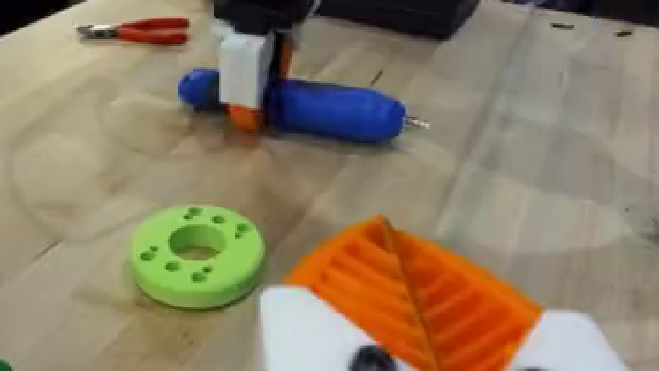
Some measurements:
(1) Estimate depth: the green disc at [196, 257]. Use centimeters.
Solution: About 42.8 centimeters
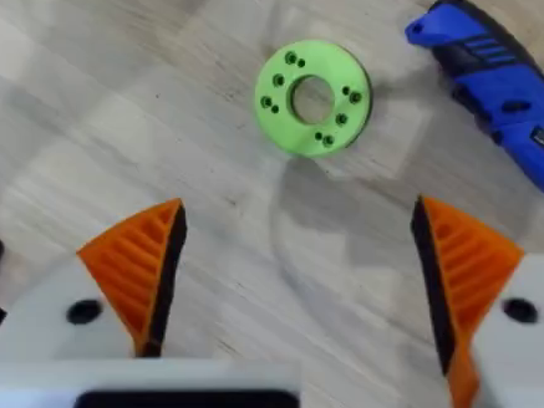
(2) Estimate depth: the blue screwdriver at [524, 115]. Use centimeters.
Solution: About 29.6 centimeters
